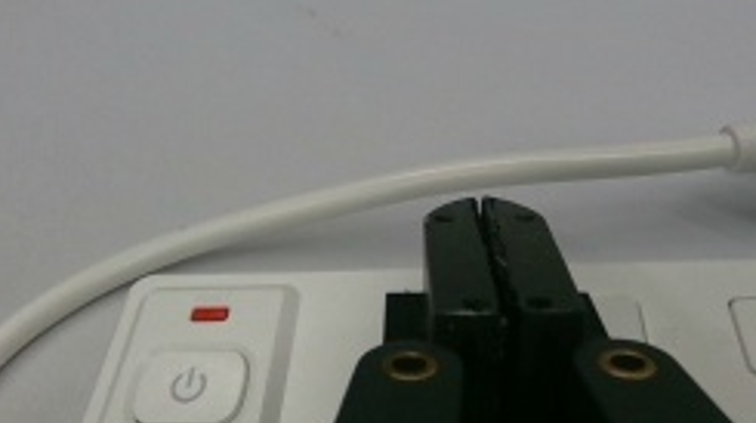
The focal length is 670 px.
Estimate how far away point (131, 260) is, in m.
0.150
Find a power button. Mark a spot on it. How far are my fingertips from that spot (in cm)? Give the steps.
Where the fingertips would meet: at (474, 251), depth ≈ 11.2 cm
Power button: at (189, 396), depth ≈ 10.6 cm
Ahead = object depth - fingertip depth = 10.6 - 11.2 = -0.6 cm
Right of the fingertips ≈ -4.5 cm
Down from the fingertips ≈ 2.3 cm
Straight-line distance = √(ahead² + right² + down²) = √((-0.6)² + (-4.5)² + 2.3²) = 5.1 cm
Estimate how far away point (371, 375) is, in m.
0.067
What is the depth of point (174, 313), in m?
0.117
